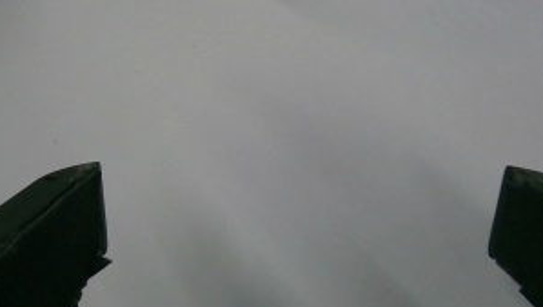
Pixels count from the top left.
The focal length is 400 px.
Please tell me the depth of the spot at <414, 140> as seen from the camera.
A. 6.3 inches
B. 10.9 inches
A.
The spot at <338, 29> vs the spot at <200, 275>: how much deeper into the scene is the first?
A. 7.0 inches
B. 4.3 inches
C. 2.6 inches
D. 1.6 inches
C.
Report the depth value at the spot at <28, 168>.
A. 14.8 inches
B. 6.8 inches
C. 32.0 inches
B.
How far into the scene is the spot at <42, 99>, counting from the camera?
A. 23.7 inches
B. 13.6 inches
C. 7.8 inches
C.
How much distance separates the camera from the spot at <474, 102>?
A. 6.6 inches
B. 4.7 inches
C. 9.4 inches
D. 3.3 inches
A.
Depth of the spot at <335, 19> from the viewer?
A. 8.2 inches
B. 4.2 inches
A.
